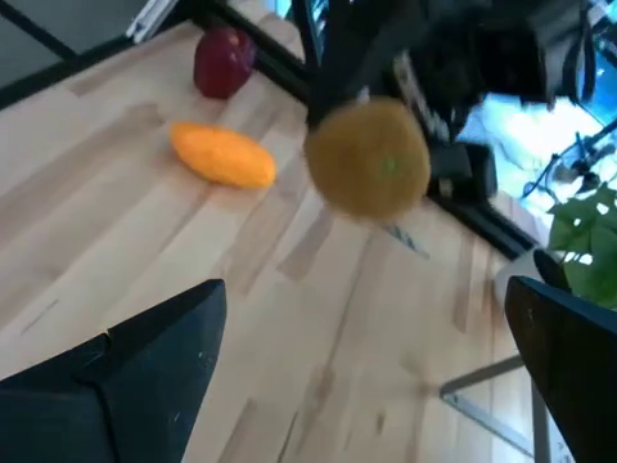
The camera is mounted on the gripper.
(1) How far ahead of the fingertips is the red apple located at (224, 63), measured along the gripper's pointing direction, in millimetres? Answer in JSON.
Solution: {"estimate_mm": 417}
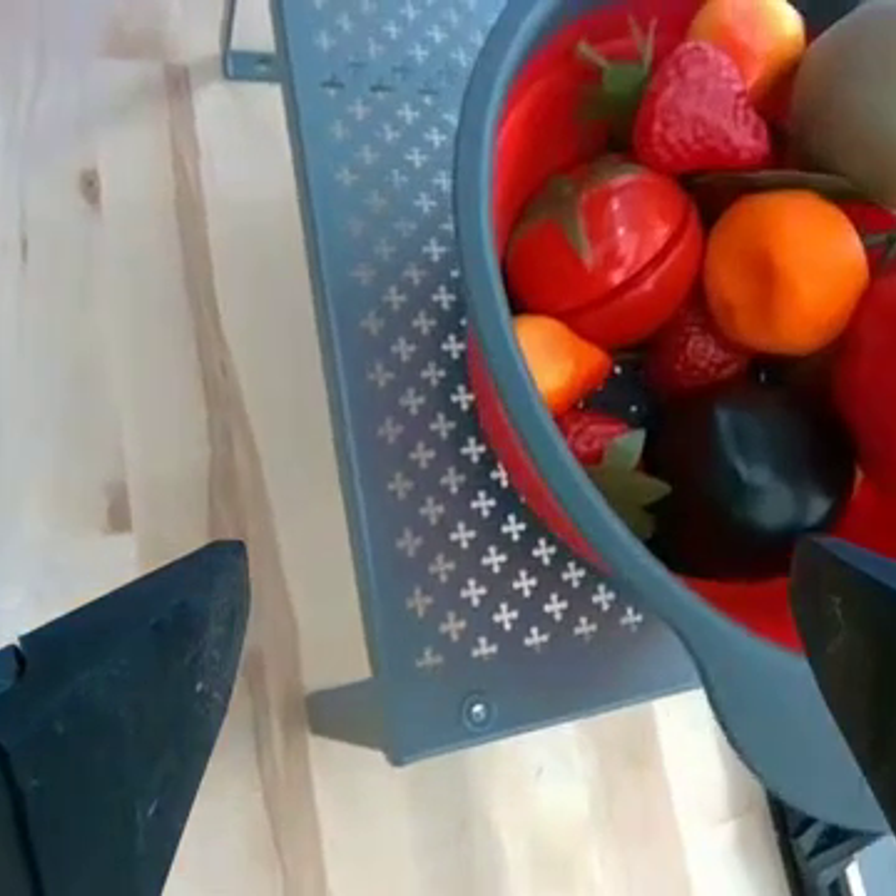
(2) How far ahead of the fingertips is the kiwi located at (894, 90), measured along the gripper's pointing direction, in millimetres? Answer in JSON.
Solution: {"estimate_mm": 116}
